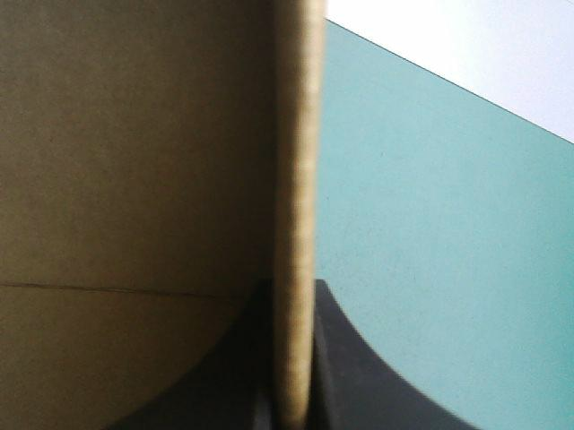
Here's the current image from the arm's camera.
Estimate the camera's range to the point at <289, 372>. (Unit: centimetres)
7.8 cm.

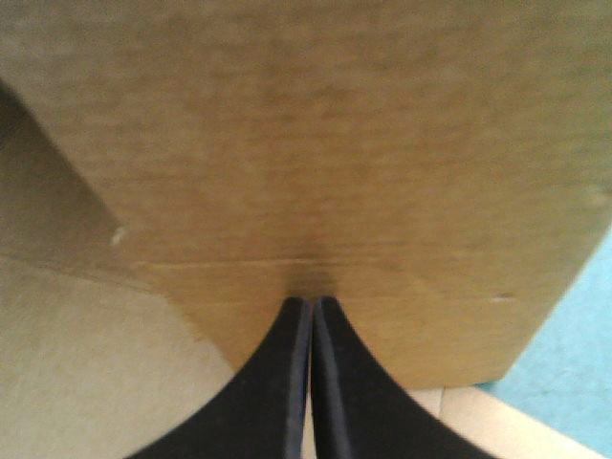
Estimate the camera's range to the point at <147, 259>. (Unit: centimetres)
11.3 cm.

